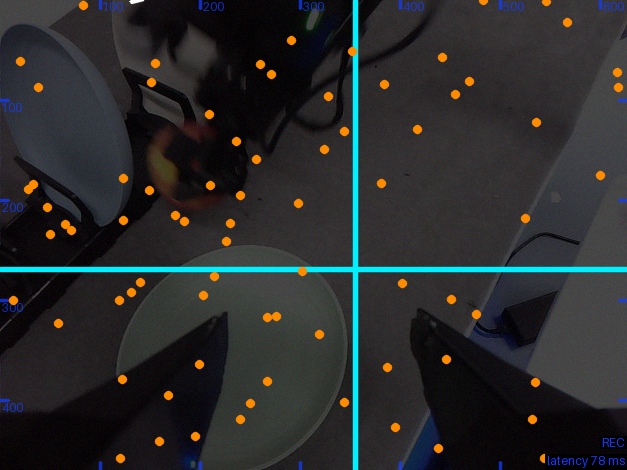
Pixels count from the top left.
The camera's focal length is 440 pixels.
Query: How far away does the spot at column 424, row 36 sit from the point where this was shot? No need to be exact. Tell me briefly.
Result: That's 60 centimeters.
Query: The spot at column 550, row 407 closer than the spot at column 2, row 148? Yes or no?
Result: Yes
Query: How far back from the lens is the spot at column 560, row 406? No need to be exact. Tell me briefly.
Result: Roughly 8 centimeters.
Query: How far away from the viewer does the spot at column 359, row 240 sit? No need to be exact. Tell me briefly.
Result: 45 centimeters, roughly.
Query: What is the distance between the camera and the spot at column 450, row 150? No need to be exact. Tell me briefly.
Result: Roughly 50 centimeters.
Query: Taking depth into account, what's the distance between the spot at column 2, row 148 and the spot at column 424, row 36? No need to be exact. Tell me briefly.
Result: About 58 centimeters apart.
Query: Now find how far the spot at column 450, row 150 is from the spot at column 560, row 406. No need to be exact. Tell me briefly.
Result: Looks like 45 centimeters.
